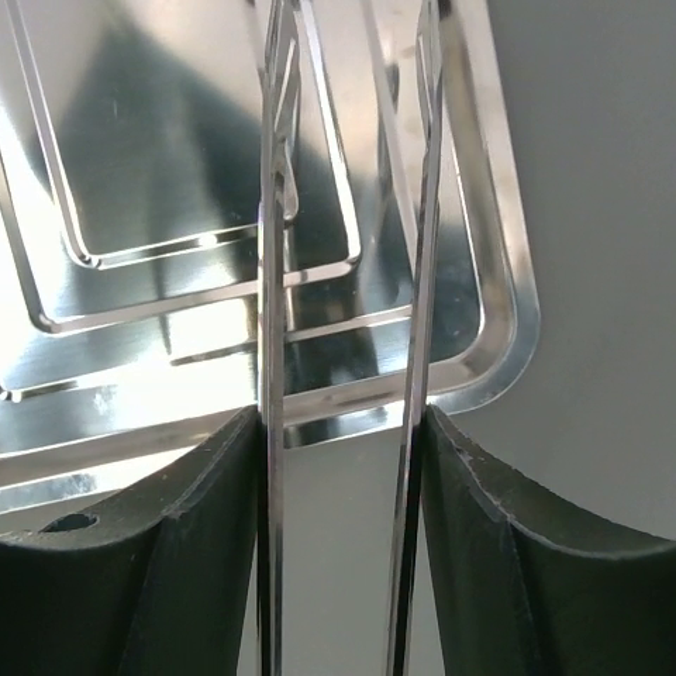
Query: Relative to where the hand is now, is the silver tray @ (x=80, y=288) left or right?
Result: left
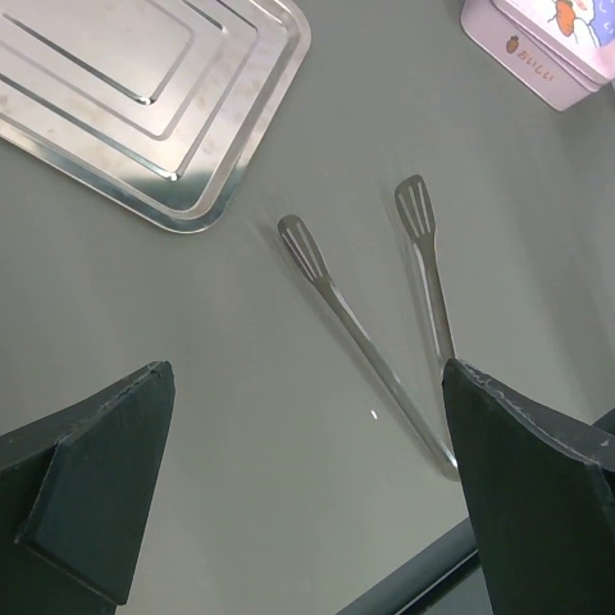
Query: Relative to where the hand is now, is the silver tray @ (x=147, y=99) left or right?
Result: left
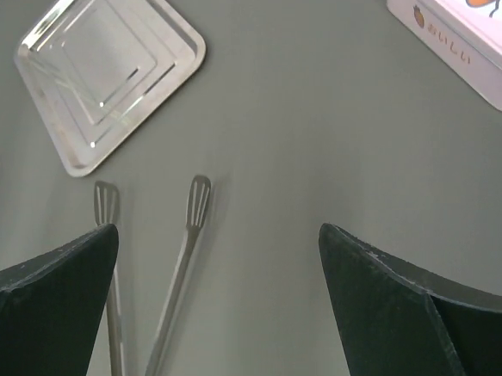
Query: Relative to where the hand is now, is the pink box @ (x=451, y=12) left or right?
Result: right
